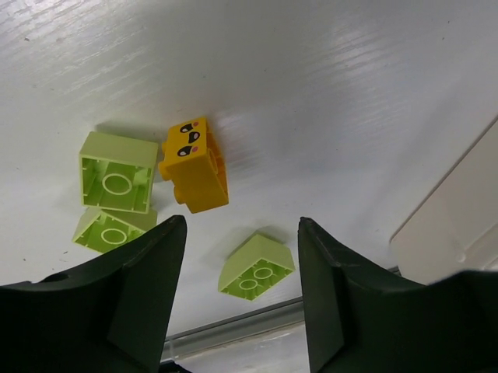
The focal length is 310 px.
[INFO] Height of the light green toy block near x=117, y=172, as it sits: 0.9 inches.
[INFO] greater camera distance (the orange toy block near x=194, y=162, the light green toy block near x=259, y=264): The light green toy block.
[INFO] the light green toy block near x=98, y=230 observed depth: 6.4 inches.
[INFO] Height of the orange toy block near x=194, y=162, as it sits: 1.2 inches.
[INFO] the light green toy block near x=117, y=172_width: 1.2 inches.
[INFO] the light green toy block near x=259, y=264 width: 1.5 inches.
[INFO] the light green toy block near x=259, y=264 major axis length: 2.2 inches.
